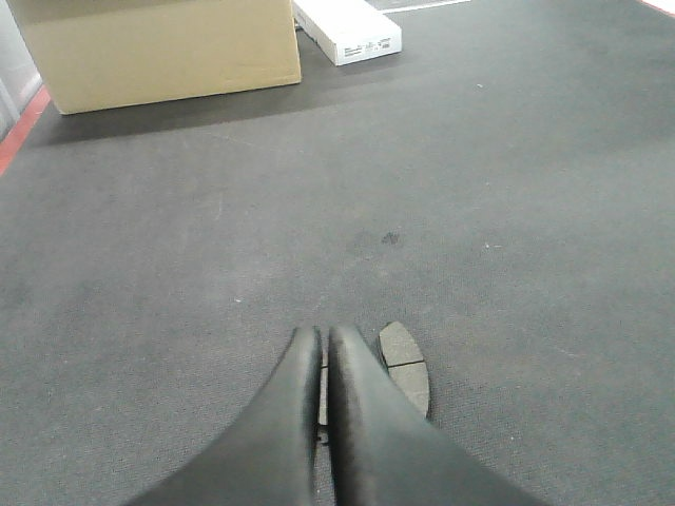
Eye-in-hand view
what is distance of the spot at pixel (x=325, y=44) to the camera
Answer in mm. Somewhere near 1053 millimeters.
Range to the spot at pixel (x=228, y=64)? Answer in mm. 929 millimeters from the camera.
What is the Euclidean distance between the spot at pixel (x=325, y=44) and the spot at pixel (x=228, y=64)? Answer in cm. 22.7 centimeters or so.
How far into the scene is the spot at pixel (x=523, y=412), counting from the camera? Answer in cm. It's roughly 41.2 centimeters from the lens.
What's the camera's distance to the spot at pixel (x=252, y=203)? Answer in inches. 26.8 inches, roughly.
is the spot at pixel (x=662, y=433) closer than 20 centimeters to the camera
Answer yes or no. no
